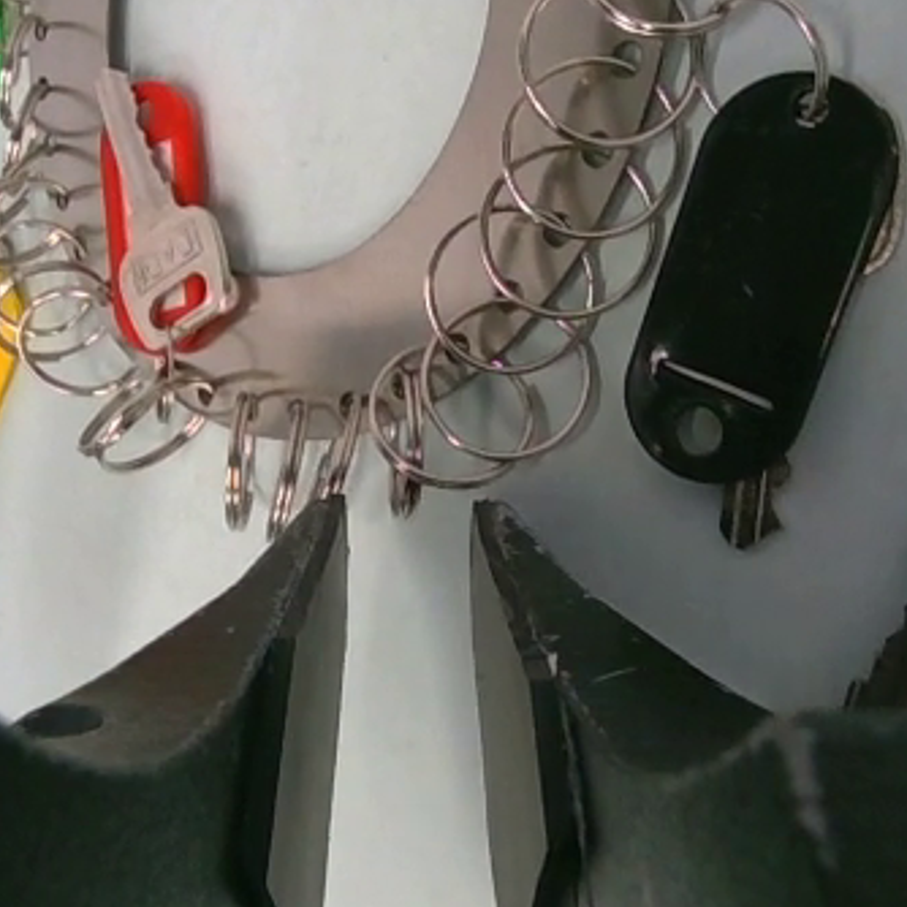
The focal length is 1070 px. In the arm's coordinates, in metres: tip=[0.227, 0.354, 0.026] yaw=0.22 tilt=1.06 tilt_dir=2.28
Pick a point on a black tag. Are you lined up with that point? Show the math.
Black tag: pixel (788, 199)
Spot straight below the gripper: (455, 522)
Error right in the image ~ 0.053 m
Error up in the image ~ 0.040 m
Image right, in the arm's axes = (cos(yaw), sin(yaw)) = (cos(0.22), sin(0.22)) = (0.976, 0.218)
Image up, in the arm's axes = (-sin(yaw), cos(yaw)) = (-0.218, 0.976)
Move = error right * image right + error up * image up = 0.053 * (0.976, 0.218) + 0.040 * (-0.218, 0.976) = (0.043, 0.051) m
Target = tip + move = (0.227, 0.354) + (0.043, 0.051) = (0.270, 0.405) m
Length of the move = sqrt(0.043**2 + 0.051**2) = 0.067 m
Lined up (within 0.02 m)? 0.067 >= 0.02, so no
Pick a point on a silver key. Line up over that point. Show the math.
Silver key: pixel (172, 240)
Spot straight below the gripper: (455, 522)
Error right in the image ~ -0.053 m
Error up in the image ~ 0.047 m
Image right, in the arm's axes = (cos(yaw), sin(yaw)) = (cos(0.22), sin(0.22)) = (0.976, 0.218)
Image up, in the arm's axes = (-sin(yaw), cos(yaw)) = (-0.218, 0.976)
Move = error right * image right + error up * image up = -0.053 * (0.976, 0.218) + 0.047 * (-0.218, 0.976) = (-0.062, 0.034) m
Target = tip + move = (0.227, 0.354) + (-0.062, 0.034) = (0.165, 0.388) m
Length of the move = sqrt((-0.062)**2 + 0.034**2) = 0.071 m
Lined up before moving (within 0.02 m)? 0.071 >= 0.02, so no
